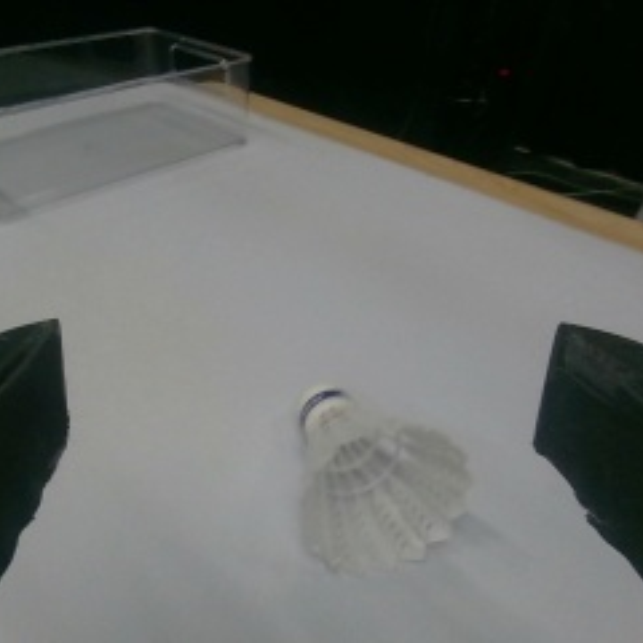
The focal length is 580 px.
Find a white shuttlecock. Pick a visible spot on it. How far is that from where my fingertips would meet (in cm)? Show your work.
Where the fingertips would meet: pixel (289, 355), depth: about 11.2 cm
White shuttlecock: pixel (387, 475), depth: about 23.6 cm
Forward = object depth - fingertip depth = 23.6 - 11.2 = 12.4 cm
Right of the fingertips: about 5.0 cm
Down from the fingertips: about 5.6 cm
Straight-line distance = sqrt(forward^2 + right^2 + down^2) = sqrt(12.4^2 + 5.0^2 + 5.6^2) = 14.5 cm
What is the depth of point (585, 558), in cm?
21.8
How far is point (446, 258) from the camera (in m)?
0.39
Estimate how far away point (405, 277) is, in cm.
37.0
